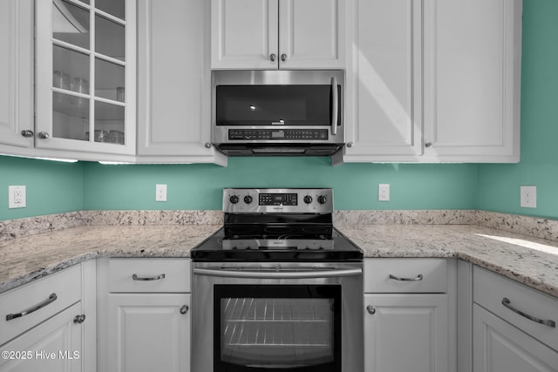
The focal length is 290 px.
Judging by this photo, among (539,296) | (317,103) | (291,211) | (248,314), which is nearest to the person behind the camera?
(539,296)

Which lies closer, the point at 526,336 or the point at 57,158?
the point at 526,336

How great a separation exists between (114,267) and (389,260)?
1226 millimetres

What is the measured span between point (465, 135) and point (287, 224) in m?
1.16

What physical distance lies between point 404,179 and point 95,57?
197cm

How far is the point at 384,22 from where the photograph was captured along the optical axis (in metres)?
1.59

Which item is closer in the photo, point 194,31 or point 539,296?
point 539,296

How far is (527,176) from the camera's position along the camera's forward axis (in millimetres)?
1602

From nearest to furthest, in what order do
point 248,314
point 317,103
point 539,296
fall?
point 539,296
point 248,314
point 317,103

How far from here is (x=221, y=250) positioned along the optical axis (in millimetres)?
1278

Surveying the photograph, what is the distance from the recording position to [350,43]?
1588 millimetres

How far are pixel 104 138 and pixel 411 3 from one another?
72.6 inches

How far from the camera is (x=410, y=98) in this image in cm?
161

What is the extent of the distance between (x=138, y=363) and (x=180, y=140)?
1.11 metres

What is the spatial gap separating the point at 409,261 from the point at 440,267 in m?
0.14

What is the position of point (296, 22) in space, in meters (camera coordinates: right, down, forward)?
(0.09, -0.90, 1.58)

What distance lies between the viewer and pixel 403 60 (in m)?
1.60

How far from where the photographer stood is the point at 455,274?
128 cm

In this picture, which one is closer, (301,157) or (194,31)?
(194,31)

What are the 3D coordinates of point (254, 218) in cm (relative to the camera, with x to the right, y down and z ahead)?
(-16, 21, 188)

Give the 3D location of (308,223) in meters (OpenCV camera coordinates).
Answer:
(0.19, 0.24, 1.87)

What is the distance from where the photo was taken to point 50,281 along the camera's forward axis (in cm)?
104

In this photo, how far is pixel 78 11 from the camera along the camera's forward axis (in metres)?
1.43
